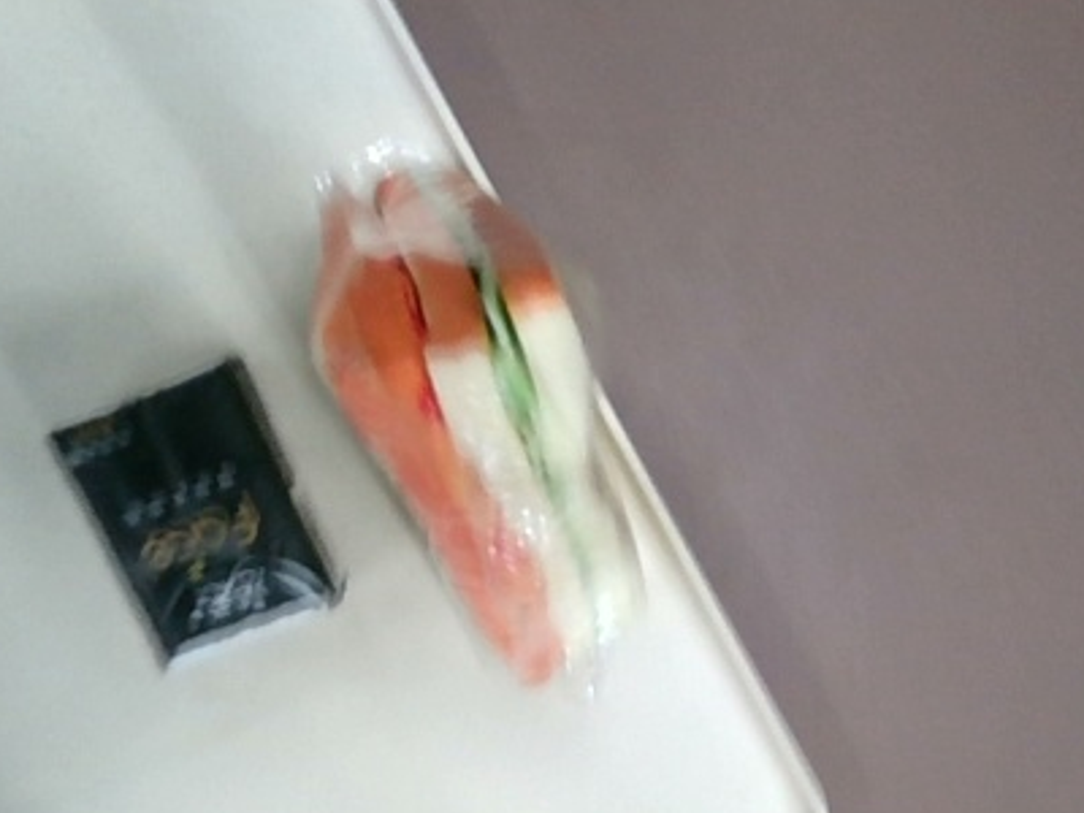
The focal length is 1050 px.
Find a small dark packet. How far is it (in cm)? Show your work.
Location: (180, 472)
Edges: (144, 395), (246, 626)
Apparent size = sqrt((246 - 144)^2 + (626 - 395)^2) = 253 px
Real size ≈ 6.7 cm
Depth = focal length * real size / apparent size = 1050 * 6.7 / 253 = 27.8 cm
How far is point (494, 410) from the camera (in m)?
0.221
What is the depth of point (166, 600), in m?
0.282
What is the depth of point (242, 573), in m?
0.283
